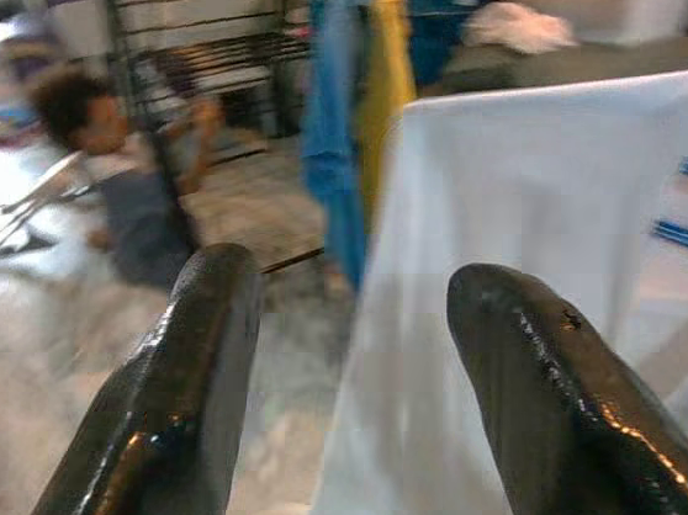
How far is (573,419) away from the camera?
6.1 centimetres

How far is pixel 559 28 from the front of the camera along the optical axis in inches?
42.61

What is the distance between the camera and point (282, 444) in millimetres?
977

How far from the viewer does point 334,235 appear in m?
0.95

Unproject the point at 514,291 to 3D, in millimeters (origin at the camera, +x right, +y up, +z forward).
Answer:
(27, -5, 80)

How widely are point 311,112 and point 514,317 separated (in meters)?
0.82

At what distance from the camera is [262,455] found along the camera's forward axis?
961 mm

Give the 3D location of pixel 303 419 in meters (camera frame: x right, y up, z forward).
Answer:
(-0.082, -0.330, 1.016)

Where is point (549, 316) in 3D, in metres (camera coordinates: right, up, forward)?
(0.030, -0.008, 0.073)

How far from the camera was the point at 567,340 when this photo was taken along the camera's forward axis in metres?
0.07

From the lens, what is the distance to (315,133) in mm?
852

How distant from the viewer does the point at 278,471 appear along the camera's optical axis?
3.081 feet

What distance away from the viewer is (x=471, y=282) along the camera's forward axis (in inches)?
3.67

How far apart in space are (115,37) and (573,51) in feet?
3.30
